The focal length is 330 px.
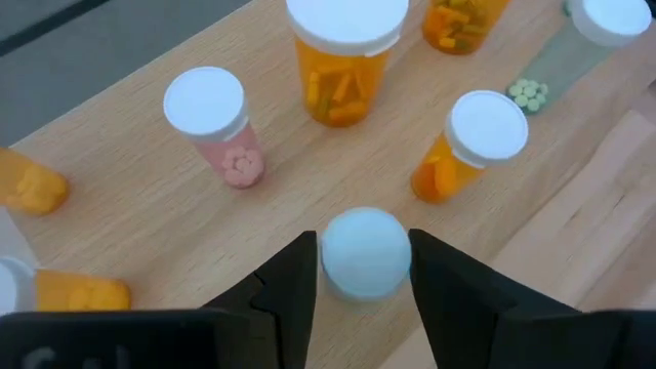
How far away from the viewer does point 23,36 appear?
134.6cm

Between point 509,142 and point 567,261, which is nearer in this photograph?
point 509,142

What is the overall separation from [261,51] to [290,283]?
15.6 cm

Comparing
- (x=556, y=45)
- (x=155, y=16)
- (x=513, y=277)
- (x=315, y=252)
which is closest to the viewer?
(x=315, y=252)

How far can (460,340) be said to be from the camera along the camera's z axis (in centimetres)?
7.1

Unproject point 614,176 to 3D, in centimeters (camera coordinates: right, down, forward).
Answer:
(28.6, -1.1, 33.2)

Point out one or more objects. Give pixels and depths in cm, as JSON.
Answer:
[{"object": "shelf", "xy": [134, 145], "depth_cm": 16.8}, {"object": "medicine bottles", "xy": [343, 62], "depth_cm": 12.2}]

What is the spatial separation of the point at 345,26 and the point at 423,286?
0.288 feet

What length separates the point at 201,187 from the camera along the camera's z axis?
16.2 cm

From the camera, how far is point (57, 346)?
0.121 feet

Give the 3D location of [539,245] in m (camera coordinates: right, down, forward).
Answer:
(0.195, 0.054, 0.308)

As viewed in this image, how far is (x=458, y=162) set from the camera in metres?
0.116

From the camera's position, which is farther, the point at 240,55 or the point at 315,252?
the point at 240,55

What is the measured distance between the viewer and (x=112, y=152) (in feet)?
0.544

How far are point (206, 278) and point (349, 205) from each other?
7.4cm

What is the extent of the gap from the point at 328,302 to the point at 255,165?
0.228 feet

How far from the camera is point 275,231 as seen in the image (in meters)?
0.157

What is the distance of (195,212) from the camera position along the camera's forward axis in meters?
0.158
